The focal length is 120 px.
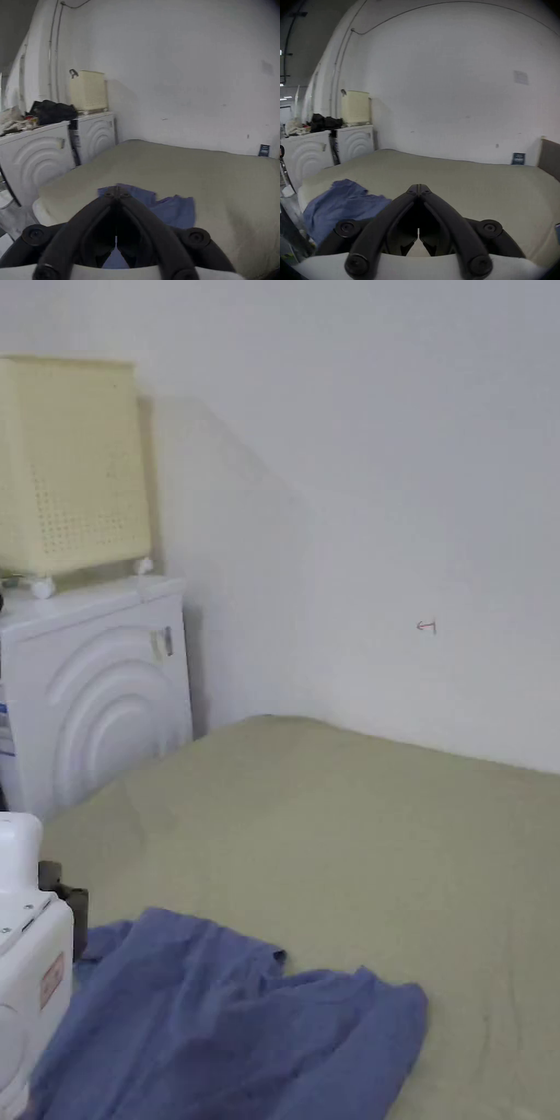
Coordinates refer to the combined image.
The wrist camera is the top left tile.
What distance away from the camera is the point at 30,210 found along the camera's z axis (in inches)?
17.68

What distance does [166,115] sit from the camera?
123.7 centimetres

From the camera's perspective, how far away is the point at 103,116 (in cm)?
116.0

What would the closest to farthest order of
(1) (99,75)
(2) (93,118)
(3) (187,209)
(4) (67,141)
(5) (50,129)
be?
(3) (187,209), (5) (50,129), (4) (67,141), (2) (93,118), (1) (99,75)

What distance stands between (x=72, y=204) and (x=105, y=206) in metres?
0.520

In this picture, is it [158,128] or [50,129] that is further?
[158,128]

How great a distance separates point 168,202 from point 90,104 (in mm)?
1148

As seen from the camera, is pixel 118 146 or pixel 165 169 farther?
pixel 118 146

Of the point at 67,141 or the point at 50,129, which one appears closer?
the point at 50,129

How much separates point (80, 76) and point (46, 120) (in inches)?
25.10

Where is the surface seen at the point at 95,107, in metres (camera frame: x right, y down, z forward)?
(-0.492, -0.366, 1.200)

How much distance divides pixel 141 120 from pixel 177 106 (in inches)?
17.00

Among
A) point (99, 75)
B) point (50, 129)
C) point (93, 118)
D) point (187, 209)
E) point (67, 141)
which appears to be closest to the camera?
point (187, 209)

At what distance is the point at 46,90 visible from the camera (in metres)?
1.176

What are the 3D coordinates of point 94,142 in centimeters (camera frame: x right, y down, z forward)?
(-43.8, 2.7, 105.8)

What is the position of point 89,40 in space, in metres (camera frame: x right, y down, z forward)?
(-0.692, -1.537, 1.236)

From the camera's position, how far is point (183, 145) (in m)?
1.251

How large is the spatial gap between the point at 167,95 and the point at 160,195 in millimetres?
993

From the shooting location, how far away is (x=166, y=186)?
0.606 metres

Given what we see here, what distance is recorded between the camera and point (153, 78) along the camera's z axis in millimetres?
1161

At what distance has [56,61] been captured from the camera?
1181 mm

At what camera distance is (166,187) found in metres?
0.597

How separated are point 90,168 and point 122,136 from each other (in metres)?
0.829
